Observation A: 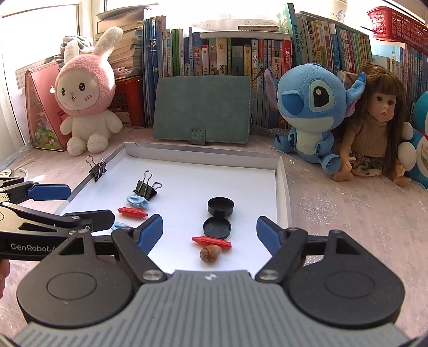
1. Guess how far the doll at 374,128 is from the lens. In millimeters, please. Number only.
289
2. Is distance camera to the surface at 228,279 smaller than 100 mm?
Yes
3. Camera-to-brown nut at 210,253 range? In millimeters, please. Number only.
197
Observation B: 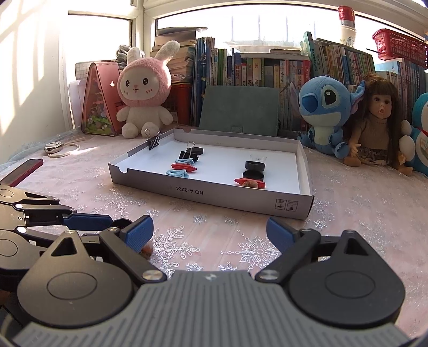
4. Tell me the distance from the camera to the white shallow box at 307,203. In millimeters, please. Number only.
211
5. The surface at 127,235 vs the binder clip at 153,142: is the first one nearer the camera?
Yes
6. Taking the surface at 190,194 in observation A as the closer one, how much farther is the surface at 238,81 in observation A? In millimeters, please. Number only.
102
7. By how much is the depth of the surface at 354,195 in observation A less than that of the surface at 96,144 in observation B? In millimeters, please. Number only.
215
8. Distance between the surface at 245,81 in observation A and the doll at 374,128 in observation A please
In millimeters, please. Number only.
292
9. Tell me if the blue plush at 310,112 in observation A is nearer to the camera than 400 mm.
Yes
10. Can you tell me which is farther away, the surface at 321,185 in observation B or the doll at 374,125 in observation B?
doll at 374,125 in observation B
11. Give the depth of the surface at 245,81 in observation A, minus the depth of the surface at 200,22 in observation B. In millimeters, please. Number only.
-347
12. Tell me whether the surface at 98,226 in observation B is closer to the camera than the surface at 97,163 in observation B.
Yes
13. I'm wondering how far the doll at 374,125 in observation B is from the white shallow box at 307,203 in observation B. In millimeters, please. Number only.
350
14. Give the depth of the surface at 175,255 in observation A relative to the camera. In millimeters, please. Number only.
212
